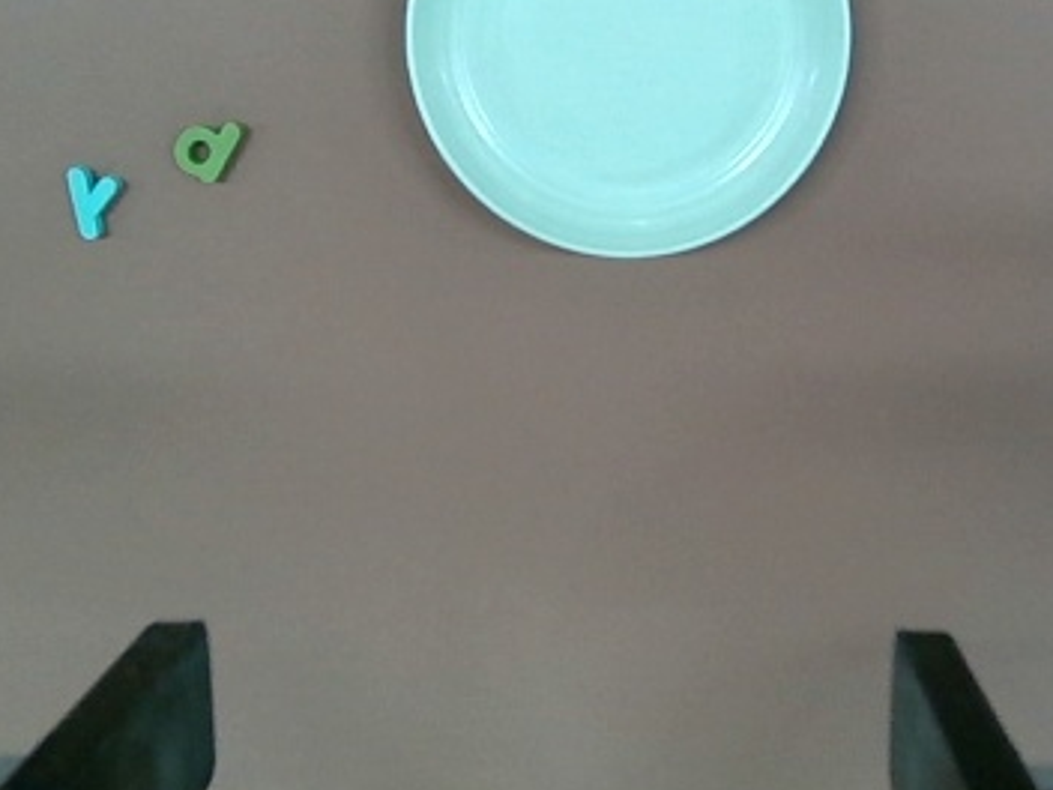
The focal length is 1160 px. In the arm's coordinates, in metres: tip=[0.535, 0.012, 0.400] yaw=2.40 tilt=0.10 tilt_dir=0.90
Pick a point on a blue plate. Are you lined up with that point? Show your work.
Blue plate: at (626, 19)
Spot straight below the gripper: (601, 182)
Error right in the picture ≈ 0.013 m
Error up in the picture ≈ 0.077 m
Picture right, in the arm's axes = (cos(yaw), sin(yaw)) = (cos(2.40), sin(2.40)) = (-0.737, 0.675)
Picture up, in the arm's axes = (-sin(yaw), cos(yaw)) = (-0.675, -0.737)
Move = error right · picture right + error up · picture up = 0.013 · (-0.737, 0.675) + 0.077 · (-0.675, -0.737) = (-0.062, -0.048) m
Goal = tip + move = (0.535, 0.012) + (-0.062, -0.048) = (0.473, -0.036) m
Length of the move = √((-0.062)² + (-0.048)²) = 0.078 m
Lined up (within 0.02 m)? 0.078 ≥ 0.02, so no
